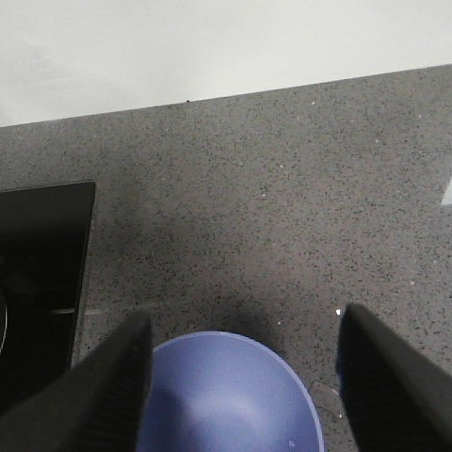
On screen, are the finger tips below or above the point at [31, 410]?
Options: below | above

above

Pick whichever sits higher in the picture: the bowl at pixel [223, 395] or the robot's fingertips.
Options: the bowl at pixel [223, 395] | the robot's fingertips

the robot's fingertips

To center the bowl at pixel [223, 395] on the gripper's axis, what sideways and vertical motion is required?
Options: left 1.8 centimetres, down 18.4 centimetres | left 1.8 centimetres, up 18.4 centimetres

left 1.8 centimetres, down 18.4 centimetres

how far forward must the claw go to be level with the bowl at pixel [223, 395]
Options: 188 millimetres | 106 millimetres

188 millimetres

